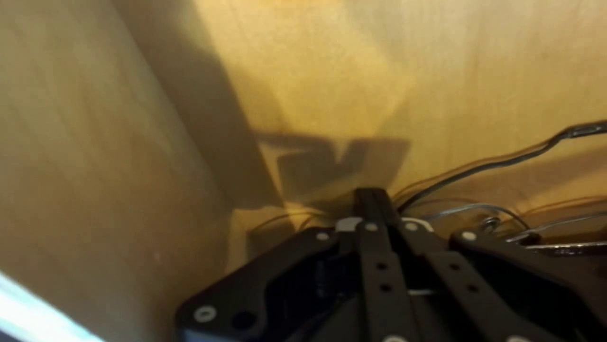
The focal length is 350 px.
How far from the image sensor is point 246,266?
103 mm

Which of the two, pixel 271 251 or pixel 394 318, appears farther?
pixel 271 251

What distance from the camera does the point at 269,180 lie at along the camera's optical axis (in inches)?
6.35

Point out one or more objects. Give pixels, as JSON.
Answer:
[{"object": "thin grey curved wire", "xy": [474, 206]}]

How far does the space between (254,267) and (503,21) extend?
0.381 ft

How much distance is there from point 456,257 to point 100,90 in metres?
0.11

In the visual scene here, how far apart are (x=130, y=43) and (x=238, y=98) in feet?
0.13

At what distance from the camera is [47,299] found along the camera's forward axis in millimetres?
68

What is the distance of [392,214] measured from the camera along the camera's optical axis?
0.451 feet

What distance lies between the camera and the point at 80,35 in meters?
0.09

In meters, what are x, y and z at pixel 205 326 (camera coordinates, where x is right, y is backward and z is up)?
(-0.023, -0.081, -0.036)

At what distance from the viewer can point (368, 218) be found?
0.440 ft

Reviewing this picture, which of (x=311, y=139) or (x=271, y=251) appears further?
(x=311, y=139)

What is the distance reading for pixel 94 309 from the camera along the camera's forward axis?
0.08 m

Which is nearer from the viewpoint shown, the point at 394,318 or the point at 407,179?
the point at 394,318

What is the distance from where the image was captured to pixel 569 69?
134mm

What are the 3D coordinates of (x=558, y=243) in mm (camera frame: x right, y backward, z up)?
(153, -211, -43)

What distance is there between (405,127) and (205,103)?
8.2cm
